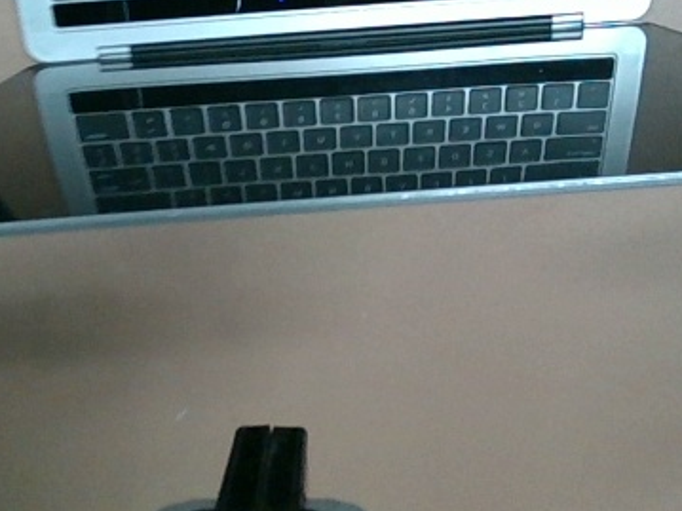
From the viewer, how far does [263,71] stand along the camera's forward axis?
324 millimetres

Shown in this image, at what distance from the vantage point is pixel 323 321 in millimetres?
407

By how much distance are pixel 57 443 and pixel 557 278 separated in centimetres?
29.5

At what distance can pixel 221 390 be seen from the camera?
417 millimetres

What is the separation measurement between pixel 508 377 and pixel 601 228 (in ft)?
0.324

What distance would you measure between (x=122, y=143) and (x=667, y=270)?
1.029 ft

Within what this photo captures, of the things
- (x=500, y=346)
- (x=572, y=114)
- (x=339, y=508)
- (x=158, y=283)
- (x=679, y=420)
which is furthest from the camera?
(x=679, y=420)

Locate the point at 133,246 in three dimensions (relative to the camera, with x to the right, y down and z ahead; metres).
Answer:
(-0.108, -0.005, 0.381)

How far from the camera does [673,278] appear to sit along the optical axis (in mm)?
415

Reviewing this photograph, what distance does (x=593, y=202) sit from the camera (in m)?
0.394

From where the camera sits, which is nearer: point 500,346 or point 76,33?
point 76,33

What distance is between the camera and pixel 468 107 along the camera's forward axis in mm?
247

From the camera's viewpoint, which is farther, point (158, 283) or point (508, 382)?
point (508, 382)

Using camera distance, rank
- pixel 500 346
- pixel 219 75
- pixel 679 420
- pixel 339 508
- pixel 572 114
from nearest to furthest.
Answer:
pixel 339 508
pixel 572 114
pixel 219 75
pixel 500 346
pixel 679 420

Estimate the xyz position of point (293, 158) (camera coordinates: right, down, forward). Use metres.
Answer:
(-0.013, -0.027, 0.204)

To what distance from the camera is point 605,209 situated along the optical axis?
15.60 inches

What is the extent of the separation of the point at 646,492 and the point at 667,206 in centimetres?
18.4

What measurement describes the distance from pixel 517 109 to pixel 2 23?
0.812 ft

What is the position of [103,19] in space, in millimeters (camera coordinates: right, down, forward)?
(-112, -111, 335)

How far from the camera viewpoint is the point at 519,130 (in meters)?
0.220

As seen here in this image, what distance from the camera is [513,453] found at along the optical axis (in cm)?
44.8

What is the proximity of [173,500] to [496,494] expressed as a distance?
192mm

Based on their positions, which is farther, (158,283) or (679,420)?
(679,420)
